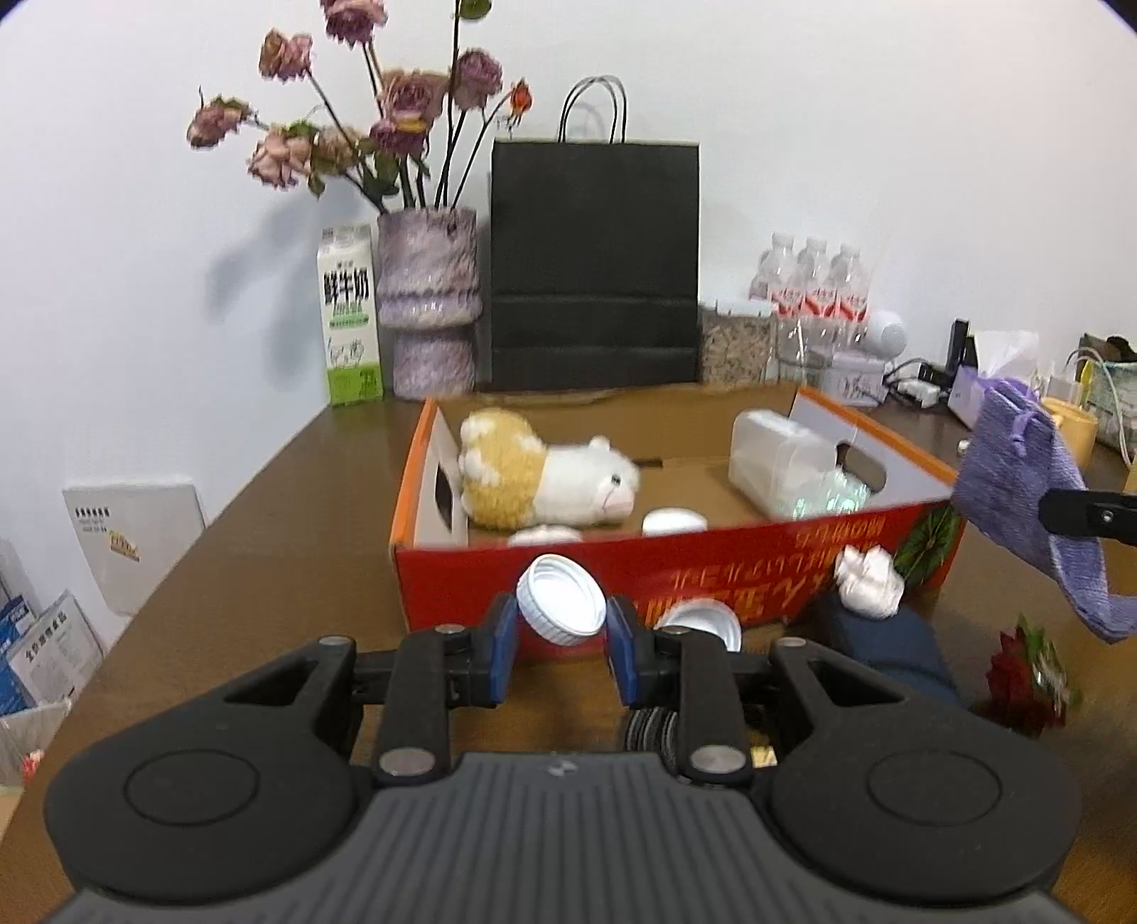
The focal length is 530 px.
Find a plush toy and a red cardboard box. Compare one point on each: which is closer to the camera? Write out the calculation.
Plush toy: at (548, 476), depth ≈ 34.5 cm
Red cardboard box: at (640, 562), depth ≈ 22.6 cm
Depths: 22.6 < 34.5
Closer: red cardboard box
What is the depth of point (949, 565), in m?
0.277
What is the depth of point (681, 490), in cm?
42.3
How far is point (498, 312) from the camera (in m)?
0.625
